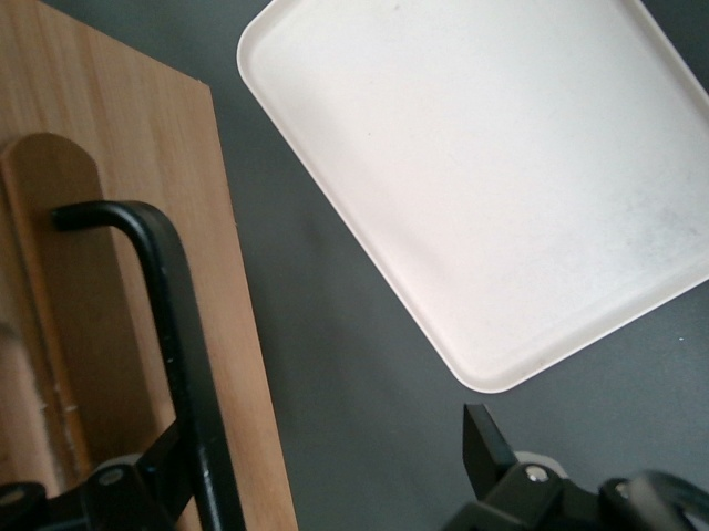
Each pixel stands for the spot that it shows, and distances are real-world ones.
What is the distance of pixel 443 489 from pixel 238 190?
0.343m

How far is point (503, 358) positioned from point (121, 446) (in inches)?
12.16

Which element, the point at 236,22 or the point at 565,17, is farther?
the point at 236,22

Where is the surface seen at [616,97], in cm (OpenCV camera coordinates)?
(19.3, -12.7, 31.8)

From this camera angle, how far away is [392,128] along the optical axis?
14.06 inches

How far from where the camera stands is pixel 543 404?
36.9cm

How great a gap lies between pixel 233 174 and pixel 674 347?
1.322 ft

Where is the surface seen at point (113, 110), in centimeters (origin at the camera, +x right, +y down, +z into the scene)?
(-9.6, -6.1, 16.5)

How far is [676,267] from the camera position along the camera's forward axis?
0.327 metres

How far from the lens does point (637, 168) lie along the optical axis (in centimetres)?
32.2

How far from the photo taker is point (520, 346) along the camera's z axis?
36.3cm

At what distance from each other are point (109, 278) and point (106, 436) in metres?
0.050

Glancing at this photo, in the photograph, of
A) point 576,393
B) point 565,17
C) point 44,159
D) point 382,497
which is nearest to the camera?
point 44,159

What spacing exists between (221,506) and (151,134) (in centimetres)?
14.9

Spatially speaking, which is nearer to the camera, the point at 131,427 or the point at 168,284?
the point at 168,284

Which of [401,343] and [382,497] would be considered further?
[382,497]

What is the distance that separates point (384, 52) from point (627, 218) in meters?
0.234

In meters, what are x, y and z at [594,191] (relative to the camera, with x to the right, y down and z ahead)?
(0.183, -0.058, 0.331)

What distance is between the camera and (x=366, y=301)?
1.276 feet

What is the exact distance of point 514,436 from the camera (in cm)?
37.9

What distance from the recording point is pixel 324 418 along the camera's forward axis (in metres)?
0.420

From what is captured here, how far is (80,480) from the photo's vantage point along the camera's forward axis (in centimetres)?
11.9

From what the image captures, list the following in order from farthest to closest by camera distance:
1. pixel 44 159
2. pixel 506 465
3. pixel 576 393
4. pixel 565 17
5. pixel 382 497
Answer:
pixel 382 497, pixel 576 393, pixel 565 17, pixel 44 159, pixel 506 465
